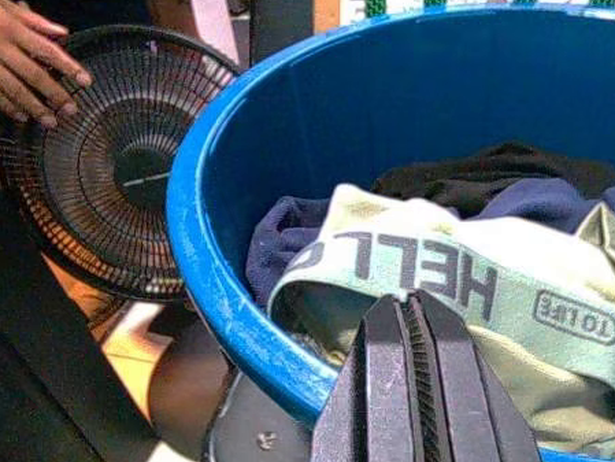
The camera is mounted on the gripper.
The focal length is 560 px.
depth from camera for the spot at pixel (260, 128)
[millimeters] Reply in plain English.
Seen from the camera, the spot at pixel (260, 128) lies at a depth of 301 millimetres.
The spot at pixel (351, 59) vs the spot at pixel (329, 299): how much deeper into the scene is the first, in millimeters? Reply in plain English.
The front-to-back separation from the spot at pixel (329, 299) back to the spot at pixel (351, 59) is 152 millimetres.
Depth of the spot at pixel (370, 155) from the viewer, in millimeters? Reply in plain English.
The z-distance from the camera to the spot at pixel (370, 155) is 378 millimetres.
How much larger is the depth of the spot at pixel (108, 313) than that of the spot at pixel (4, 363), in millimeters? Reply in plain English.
The spot at pixel (108, 313) is more remote from the camera than the spot at pixel (4, 363) by 420 millimetres.
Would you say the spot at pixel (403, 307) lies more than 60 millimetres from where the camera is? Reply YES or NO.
YES
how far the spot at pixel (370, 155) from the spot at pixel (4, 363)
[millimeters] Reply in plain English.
From the spot at pixel (370, 155) to the spot at pixel (4, 363) it is 505 millimetres.
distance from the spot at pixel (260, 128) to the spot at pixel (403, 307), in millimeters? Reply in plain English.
A straight line from the spot at pixel (260, 128) to the spot at pixel (403, 307) would be 206 millimetres long.
